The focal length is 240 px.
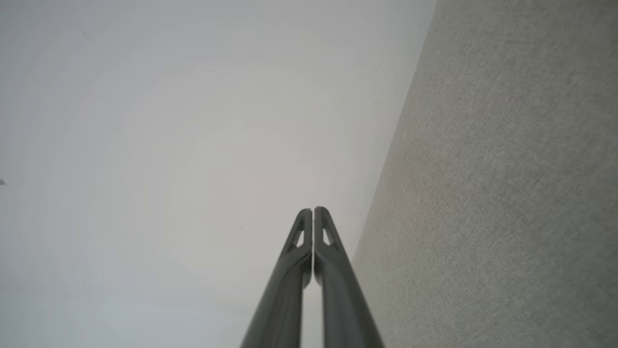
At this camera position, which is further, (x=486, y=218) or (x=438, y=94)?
(x=438, y=94)

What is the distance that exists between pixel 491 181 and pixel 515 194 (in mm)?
21

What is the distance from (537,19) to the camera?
14.2cm

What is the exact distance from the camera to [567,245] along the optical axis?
120mm

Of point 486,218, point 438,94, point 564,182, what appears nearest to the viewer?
point 564,182

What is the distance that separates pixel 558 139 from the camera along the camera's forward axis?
0.127m

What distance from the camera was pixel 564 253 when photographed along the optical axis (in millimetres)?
121

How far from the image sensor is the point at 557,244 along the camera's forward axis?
125 mm

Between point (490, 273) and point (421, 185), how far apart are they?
0.121 meters

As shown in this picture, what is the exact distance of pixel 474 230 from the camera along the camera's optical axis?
0.610 ft

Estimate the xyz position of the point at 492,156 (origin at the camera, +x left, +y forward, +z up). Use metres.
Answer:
(-0.136, 0.173, 0.012)

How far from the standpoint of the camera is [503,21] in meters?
0.171

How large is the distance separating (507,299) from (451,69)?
20.5 centimetres

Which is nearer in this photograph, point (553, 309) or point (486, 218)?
point (553, 309)

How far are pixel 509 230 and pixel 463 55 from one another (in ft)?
0.523

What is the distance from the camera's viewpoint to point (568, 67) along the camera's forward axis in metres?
0.123

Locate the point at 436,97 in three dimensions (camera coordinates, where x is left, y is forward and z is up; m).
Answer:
(-0.140, 0.259, 0.083)

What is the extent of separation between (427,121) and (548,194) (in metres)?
0.161

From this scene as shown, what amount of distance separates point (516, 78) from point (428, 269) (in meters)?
0.186

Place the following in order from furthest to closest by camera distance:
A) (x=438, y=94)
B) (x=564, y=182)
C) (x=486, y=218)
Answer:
1. (x=438, y=94)
2. (x=486, y=218)
3. (x=564, y=182)

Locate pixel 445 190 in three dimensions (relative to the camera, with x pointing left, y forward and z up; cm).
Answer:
(-13.1, 22.7, -1.6)

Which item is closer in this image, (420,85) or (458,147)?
(458,147)

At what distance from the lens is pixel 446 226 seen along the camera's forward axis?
8.70 inches
